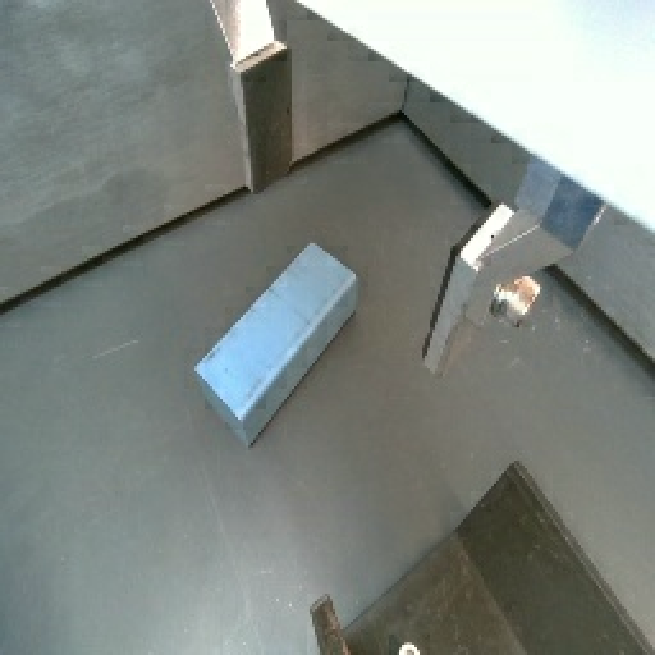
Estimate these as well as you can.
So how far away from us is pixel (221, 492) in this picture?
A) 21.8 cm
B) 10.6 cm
A

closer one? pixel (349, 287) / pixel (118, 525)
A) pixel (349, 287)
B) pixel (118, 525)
B

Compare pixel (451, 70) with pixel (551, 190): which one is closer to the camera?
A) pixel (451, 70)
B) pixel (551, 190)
A

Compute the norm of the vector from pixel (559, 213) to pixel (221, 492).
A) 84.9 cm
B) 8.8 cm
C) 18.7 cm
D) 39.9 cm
C

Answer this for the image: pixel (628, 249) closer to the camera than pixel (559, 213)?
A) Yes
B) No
B

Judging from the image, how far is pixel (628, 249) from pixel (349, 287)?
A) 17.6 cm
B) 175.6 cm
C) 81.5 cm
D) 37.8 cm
A

